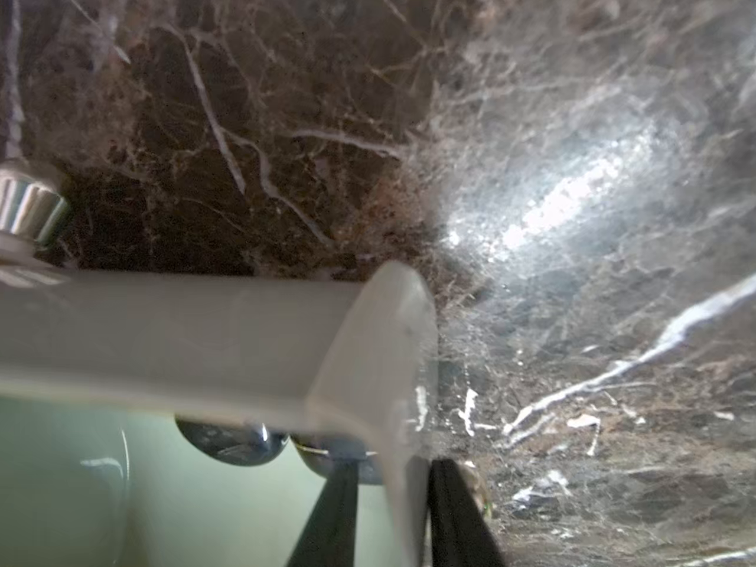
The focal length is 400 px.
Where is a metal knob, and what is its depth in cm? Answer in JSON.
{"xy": [27, 207], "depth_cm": 14.7}
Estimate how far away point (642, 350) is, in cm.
14.7
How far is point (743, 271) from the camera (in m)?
0.121
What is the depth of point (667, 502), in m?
0.209
